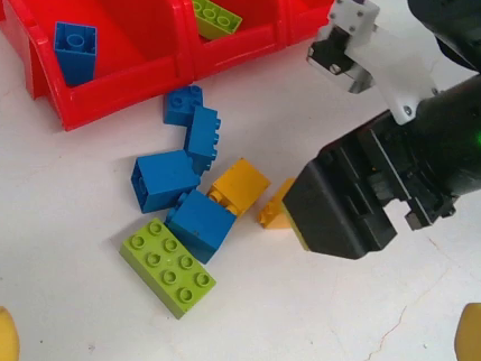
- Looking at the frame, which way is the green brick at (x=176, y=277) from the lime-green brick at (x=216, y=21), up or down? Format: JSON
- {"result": "down"}
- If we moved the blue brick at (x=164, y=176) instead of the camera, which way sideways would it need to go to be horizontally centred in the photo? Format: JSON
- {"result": "right"}
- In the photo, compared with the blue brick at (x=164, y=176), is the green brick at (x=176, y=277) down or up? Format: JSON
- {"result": "down"}
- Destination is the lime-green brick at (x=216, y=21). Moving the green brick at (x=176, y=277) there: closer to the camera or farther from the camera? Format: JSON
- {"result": "farther"}
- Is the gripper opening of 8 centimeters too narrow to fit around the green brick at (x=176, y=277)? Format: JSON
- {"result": false}
